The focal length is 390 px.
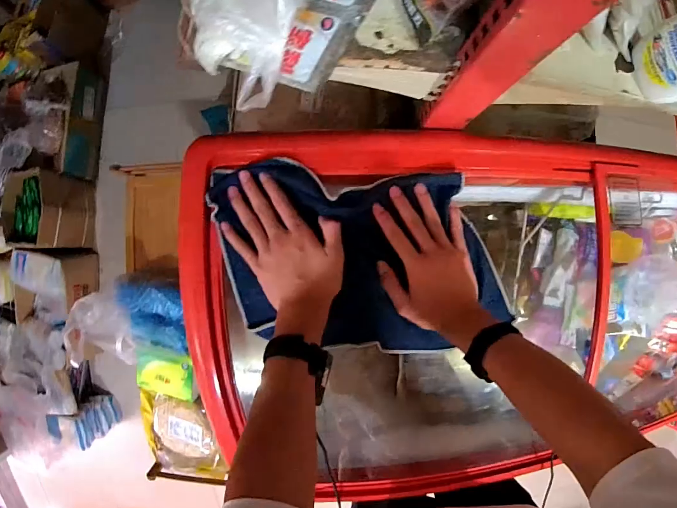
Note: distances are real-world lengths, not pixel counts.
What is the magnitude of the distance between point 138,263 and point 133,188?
158 mm

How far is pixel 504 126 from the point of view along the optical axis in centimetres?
70.0

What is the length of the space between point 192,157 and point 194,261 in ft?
0.453

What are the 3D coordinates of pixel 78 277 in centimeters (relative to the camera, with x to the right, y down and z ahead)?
(-104.0, 10.7, 129.0)

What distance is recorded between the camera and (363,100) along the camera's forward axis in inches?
27.23

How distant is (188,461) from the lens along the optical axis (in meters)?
0.744

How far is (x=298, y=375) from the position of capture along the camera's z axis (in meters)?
0.389

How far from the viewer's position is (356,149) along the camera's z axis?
0.528m

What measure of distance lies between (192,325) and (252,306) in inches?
3.68

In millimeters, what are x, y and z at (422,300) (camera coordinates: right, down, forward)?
(101, 57, 467)

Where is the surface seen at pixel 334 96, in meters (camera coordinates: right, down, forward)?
(-0.016, -0.286, 0.677)

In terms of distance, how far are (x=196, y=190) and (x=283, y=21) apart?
0.277 meters

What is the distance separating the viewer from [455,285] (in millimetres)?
468

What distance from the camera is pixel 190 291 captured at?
489mm

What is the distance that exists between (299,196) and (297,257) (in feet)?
0.254

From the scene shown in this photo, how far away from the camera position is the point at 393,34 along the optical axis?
0.328 meters

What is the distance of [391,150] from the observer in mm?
515
